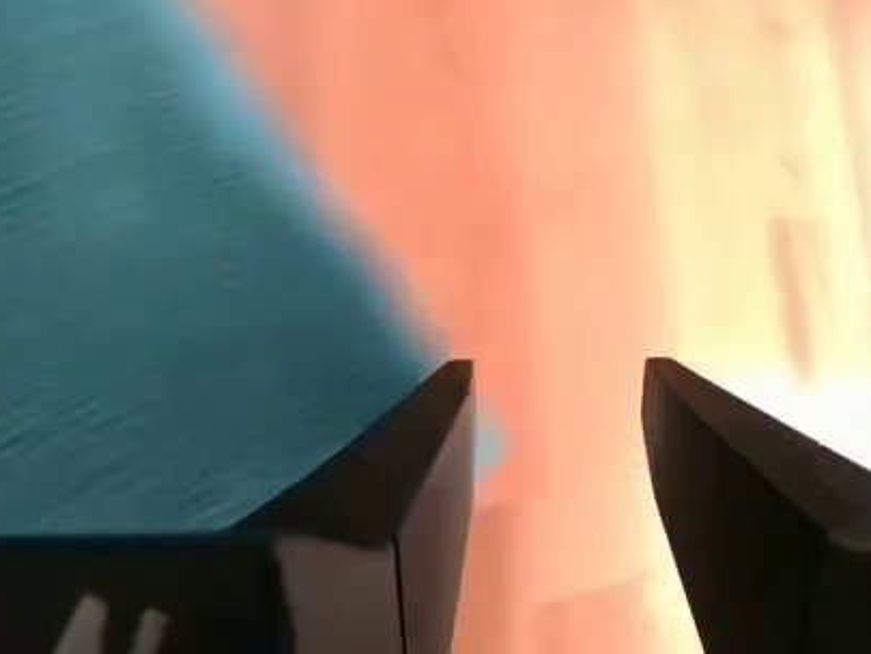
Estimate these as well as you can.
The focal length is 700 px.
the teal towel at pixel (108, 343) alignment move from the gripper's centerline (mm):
left 73, then up 5
